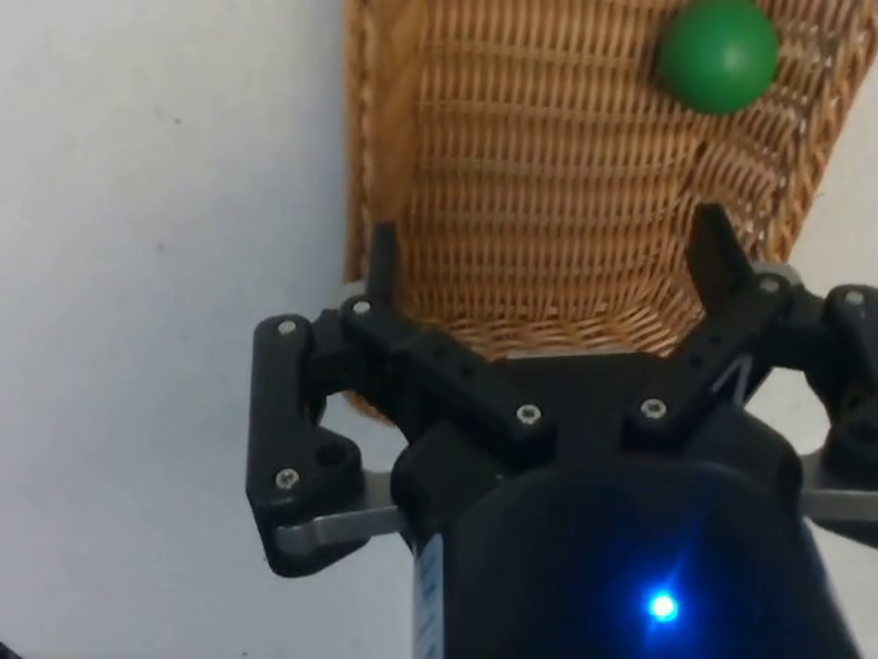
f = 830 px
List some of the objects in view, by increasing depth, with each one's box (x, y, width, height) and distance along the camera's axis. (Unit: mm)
1. green ball: [658, 0, 121, 114], 319 mm
2. brown wicker basket: [344, 0, 534, 358], 380 mm

